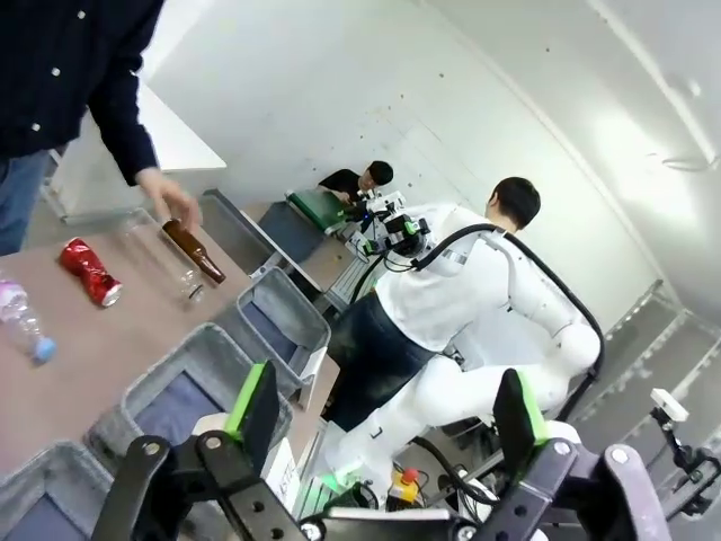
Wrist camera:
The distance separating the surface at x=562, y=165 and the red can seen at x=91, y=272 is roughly 3.10 meters.
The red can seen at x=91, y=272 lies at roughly 0.58 meters from the camera.
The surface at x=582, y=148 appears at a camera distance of 2.69 meters.
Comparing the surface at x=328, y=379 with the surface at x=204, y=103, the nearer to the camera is the surface at x=328, y=379.
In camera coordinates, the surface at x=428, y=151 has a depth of 2.96 meters.
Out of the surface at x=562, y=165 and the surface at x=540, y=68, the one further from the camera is the surface at x=562, y=165.
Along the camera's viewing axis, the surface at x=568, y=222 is 2.90 meters out.
